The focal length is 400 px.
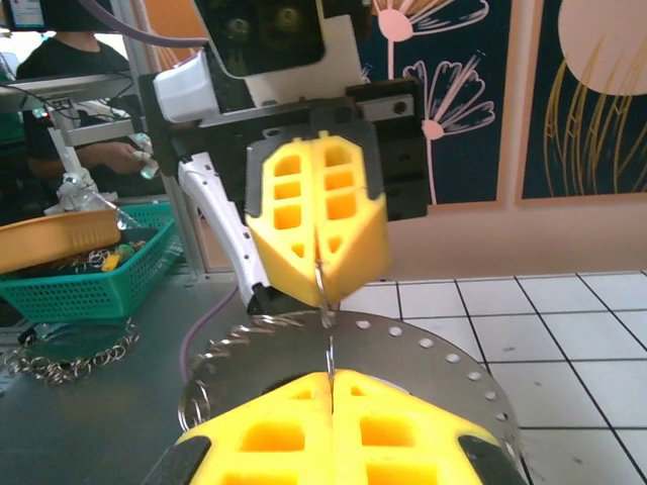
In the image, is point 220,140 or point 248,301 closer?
point 220,140

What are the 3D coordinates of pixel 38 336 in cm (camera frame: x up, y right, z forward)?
(-15.3, -48.3, 67.2)

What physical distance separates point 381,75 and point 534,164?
0.299 meters

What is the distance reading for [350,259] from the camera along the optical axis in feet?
0.445

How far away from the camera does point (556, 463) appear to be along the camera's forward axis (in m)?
0.385

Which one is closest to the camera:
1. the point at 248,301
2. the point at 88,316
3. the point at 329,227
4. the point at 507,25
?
the point at 329,227

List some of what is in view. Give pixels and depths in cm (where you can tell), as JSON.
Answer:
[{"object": "green basket", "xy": [71, 284], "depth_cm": 64.2}, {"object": "edge-on key", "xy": [331, 356]}, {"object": "grey disc", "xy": [445, 349]}]

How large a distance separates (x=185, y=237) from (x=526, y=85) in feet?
2.148

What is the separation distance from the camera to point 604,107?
624 mm

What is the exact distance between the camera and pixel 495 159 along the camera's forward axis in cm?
67.7

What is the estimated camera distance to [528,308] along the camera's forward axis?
60.2 cm

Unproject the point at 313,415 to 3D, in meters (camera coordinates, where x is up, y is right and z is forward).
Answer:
(-0.030, -0.002, 0.070)

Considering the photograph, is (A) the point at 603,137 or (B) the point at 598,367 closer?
(B) the point at 598,367

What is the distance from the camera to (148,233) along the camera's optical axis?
0.806 m

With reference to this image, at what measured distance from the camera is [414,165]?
19.5 centimetres

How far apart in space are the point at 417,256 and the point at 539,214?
22.6 cm

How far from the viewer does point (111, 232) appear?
2.463 ft

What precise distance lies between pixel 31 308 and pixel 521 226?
87.3 centimetres
